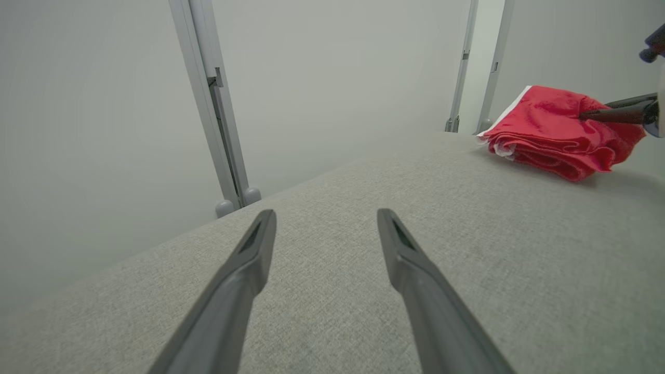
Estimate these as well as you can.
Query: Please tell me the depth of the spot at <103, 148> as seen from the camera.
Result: About 39.2 centimeters
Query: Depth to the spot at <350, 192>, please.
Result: About 35.4 centimeters
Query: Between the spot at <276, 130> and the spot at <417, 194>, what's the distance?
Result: About 40.0 centimeters
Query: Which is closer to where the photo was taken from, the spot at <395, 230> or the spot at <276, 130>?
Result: The spot at <395, 230>
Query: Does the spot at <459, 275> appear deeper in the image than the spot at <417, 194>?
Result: No
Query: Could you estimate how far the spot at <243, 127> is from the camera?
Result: About 55.4 centimeters
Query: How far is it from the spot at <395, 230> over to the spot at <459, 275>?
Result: About 15.6 centimeters
